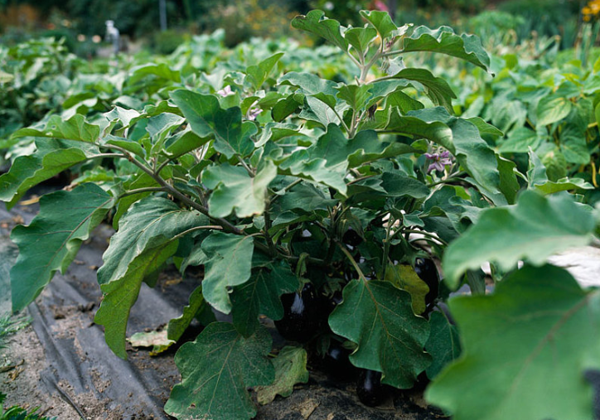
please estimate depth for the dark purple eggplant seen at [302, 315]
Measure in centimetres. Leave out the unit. 112.5
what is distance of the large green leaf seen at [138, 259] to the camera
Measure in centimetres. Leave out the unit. 101.0
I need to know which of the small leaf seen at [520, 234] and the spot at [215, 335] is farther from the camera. spot at [215, 335]
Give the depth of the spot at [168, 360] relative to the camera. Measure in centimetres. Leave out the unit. 123.0
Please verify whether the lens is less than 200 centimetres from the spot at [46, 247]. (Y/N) Y.
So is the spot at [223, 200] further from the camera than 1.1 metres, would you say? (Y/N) N.
